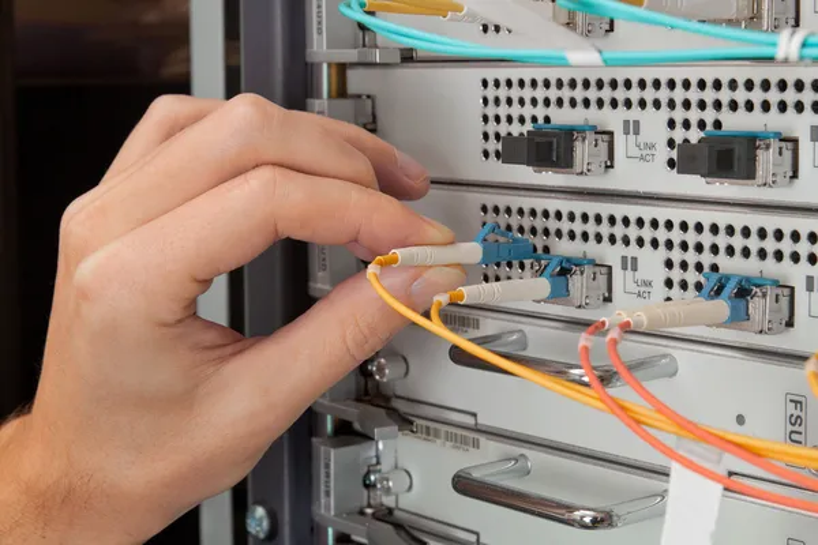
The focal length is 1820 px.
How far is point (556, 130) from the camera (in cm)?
44.6
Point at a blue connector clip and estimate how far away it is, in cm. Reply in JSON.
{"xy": [734, 292], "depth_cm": 41.6}
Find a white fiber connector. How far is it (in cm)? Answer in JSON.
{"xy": [682, 315], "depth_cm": 40.3}
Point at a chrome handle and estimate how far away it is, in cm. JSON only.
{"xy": [561, 367], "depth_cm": 41.9}
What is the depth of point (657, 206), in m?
0.436
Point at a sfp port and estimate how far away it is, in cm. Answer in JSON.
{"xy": [740, 158], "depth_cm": 40.5}
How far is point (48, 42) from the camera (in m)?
0.588
